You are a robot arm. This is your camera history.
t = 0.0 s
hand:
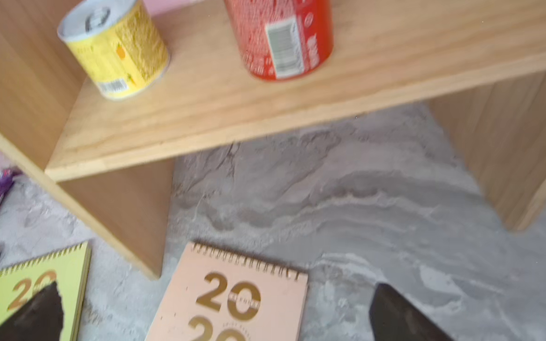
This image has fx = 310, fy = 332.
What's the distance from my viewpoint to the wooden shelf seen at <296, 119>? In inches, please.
approx. 8.2 inches
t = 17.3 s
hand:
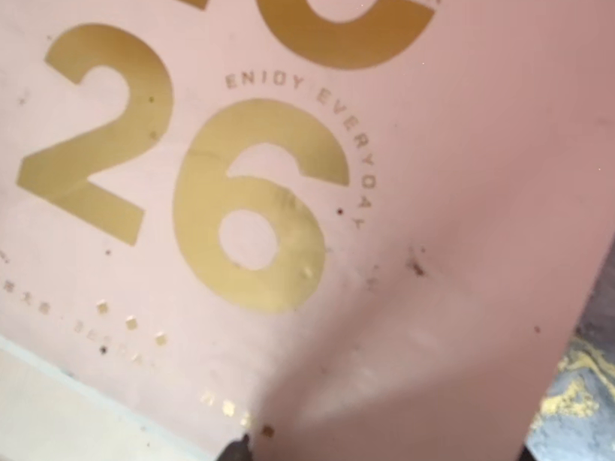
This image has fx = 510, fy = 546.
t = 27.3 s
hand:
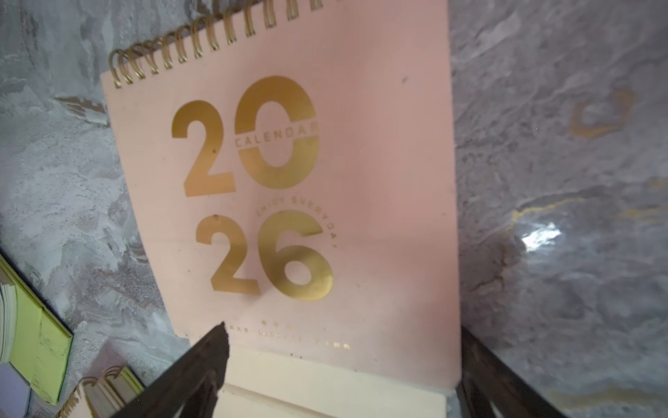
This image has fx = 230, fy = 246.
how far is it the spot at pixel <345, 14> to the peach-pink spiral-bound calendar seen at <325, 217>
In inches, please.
approx. 2.8 inches
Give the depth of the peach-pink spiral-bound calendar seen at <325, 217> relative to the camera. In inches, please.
approx. 4.1 inches
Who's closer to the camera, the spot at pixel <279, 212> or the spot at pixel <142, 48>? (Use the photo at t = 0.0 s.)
the spot at pixel <142, 48>
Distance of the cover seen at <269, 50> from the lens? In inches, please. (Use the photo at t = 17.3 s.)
approx. 3.5 inches
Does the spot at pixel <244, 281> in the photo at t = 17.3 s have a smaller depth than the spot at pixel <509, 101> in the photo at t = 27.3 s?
no
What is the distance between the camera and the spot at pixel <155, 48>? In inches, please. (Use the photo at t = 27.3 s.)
approx. 4.5 inches
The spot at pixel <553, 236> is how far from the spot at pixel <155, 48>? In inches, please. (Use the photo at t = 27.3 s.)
approx. 7.2 inches
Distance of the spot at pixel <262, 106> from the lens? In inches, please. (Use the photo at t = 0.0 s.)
approx. 8.4 inches
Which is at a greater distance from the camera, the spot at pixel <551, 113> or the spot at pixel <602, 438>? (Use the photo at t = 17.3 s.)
the spot at pixel <602, 438>
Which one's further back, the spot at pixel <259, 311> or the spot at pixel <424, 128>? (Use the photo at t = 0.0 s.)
the spot at pixel <424, 128>
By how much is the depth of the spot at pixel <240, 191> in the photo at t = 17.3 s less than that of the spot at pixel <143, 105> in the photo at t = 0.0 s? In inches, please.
5.6 inches
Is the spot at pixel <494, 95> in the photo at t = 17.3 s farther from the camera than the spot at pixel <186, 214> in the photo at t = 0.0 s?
no
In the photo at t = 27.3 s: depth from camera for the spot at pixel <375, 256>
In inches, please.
approx. 3.9 inches
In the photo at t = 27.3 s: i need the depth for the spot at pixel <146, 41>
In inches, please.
approx. 4.5 inches
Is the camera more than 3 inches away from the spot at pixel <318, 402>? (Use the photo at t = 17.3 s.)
yes
